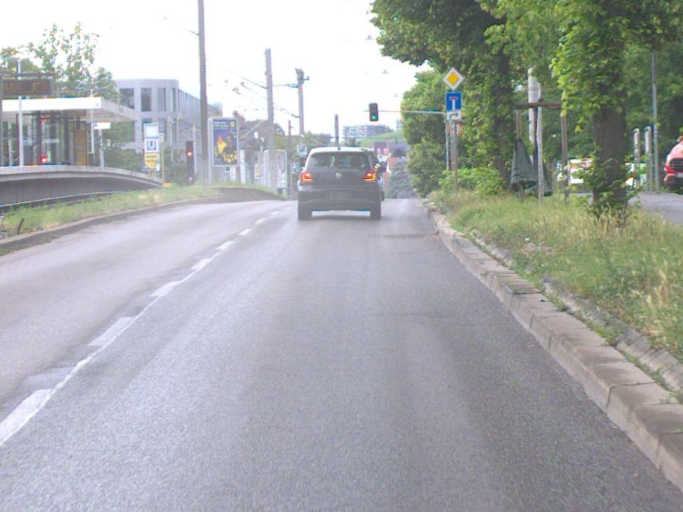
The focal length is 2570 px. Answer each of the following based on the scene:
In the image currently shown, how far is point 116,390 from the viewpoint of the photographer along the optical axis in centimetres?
1587

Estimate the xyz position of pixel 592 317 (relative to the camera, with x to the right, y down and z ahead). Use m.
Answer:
(1.88, 0.46, 19.24)

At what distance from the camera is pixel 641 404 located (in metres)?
13.6

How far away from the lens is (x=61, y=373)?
17.0 m

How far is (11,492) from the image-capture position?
11347mm

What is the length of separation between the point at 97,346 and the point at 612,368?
505cm

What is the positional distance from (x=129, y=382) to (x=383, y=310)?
607 centimetres

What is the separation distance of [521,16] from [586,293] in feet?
99.9

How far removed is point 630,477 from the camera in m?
11.9

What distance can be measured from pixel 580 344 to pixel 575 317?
189cm

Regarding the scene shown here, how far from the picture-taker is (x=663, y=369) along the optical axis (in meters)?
14.9

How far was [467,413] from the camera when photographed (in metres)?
14.5

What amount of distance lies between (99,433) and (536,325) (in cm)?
759

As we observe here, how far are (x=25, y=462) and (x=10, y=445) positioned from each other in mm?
806

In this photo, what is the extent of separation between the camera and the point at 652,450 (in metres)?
12.8

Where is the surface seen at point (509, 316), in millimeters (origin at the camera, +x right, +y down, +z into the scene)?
(1432, 508, 21880)

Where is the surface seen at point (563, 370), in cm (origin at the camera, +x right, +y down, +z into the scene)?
(147, 75, 1696)

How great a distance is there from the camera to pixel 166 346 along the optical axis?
18.9m
